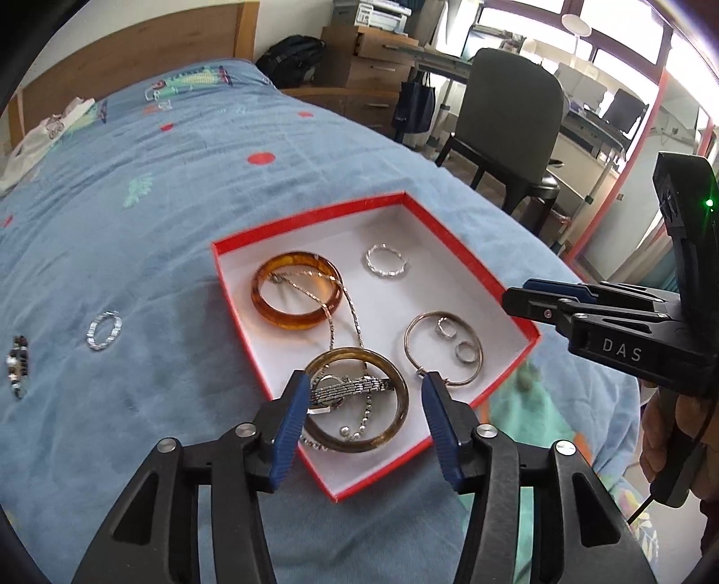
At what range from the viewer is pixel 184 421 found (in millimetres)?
144

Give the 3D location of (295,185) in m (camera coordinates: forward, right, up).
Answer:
(0.320, -0.088, 0.152)

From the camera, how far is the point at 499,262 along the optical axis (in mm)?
297

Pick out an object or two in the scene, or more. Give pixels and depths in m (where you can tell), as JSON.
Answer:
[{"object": "thin silver bangle", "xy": [443, 348]}, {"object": "amber bangle", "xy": [295, 294]}, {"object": "twisted silver bracelet", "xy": [385, 261]}, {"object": "white floor", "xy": [608, 243]}, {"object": "silver watch", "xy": [348, 389], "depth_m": 0.181}, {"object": "dark chair", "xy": [508, 121], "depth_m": 0.704}]

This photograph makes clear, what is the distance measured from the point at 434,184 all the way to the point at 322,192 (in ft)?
0.604

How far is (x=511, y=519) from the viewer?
4.1 centimetres

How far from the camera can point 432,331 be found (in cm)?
23.0

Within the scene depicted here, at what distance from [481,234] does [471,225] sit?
1.9cm

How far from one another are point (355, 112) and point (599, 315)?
1.769 meters

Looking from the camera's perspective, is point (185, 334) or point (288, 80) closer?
point (185, 334)

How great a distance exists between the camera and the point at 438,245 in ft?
0.887

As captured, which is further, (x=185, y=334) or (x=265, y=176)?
(x=265, y=176)

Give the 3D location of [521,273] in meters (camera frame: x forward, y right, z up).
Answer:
(0.297, 0.192, 0.039)

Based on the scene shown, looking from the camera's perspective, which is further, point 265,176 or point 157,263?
point 265,176

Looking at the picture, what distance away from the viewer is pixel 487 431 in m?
0.073

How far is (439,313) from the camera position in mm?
239

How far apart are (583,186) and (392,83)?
1285 mm

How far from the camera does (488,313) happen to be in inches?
9.61
